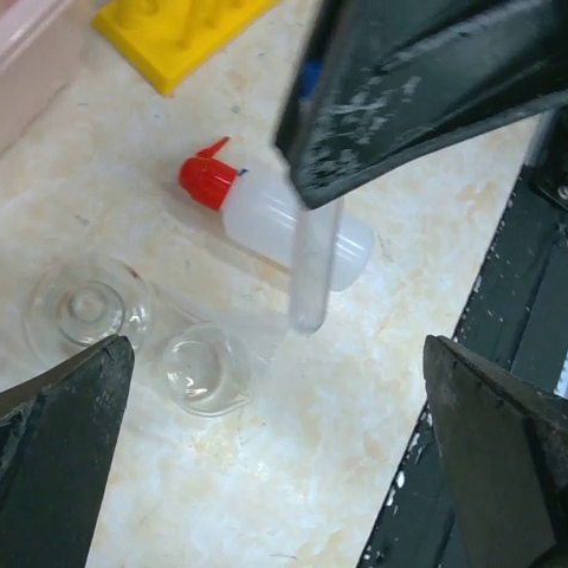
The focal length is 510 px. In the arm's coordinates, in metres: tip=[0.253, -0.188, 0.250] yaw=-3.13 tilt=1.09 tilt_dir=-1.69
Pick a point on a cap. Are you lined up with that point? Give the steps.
Cap: at (206, 178)
Spot straight below the gripper: (194, 374)
Gap right in the image ≈ -0.001 m
Gap up in the image ≈ 0.135 m
Image right, in the arm's axes = (cos(yaw), sin(yaw)) = (cos(-3.13), sin(-3.13)) = (-1.000, -0.012)
Image up, in the arm's axes = (-sin(yaw), cos(yaw)) = (0.012, -1.000)
Move = gap right · image right + gap up · image up = -0.001 · (-1.000, -0.012) + 0.135 · (0.012, -1.000) = (0.003, -0.135) m
New position = tip + move = (0.253, -0.188) + (0.003, -0.135) = (0.256, -0.323) m
Length of the move = √(0.003² + (-0.135)²) = 0.135 m
Lined up (within 0.02 m)? 0.135 ≥ 0.02, so no
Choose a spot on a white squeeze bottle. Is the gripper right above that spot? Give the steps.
White squeeze bottle: at (251, 194)
Spot straight below the gripper: (194, 374)
Gap right in the image ≈ 0.030 m
Gap up in the image ≈ 0.125 m
Image right, in the arm's axes = (cos(yaw), sin(yaw)) = (cos(-3.13), sin(-3.13)) = (-1.000, -0.012)
Image up, in the arm's axes = (-sin(yaw), cos(yaw)) = (0.012, -1.000)
Move = gap right · image right + gap up · image up = 0.030 · (-1.000, -0.012) + 0.125 · (0.012, -1.000) = (-0.028, -0.125) m
New position = tip + move = (0.253, -0.188) + (-0.028, -0.125) = (0.225, -0.313) m
Length of the move = √((-0.028)² + (-0.125)²) = 0.128 m
Lined up (within 0.02 m)? 0.128 ≥ 0.02, so no
